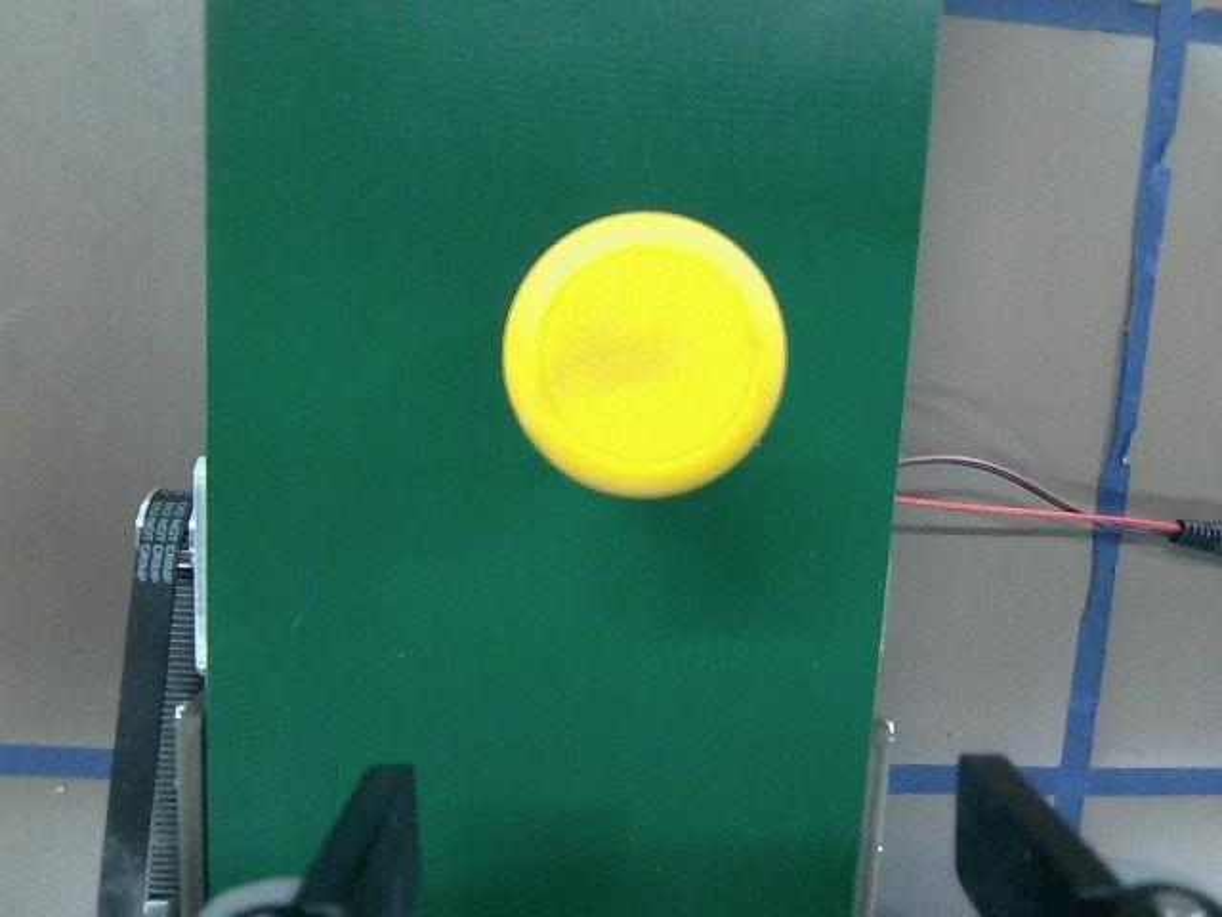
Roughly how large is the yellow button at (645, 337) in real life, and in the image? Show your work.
True size ≈ 4.9 cm
Opposite edges: (645, 213), (645, 497)
Size in the image = 497 - 213 = 284 px
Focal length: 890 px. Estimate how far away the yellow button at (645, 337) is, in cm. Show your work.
Distance = focal length · true size / size in the image = 890 · 4.9 / 284 = 15.4 cm
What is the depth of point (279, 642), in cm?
19.2
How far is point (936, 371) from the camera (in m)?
0.268
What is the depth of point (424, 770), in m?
0.199
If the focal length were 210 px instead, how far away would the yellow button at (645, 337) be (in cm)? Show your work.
Distance = focal length · true size / size in the image = 210 · 4.9 / 284 = 3.6 cm
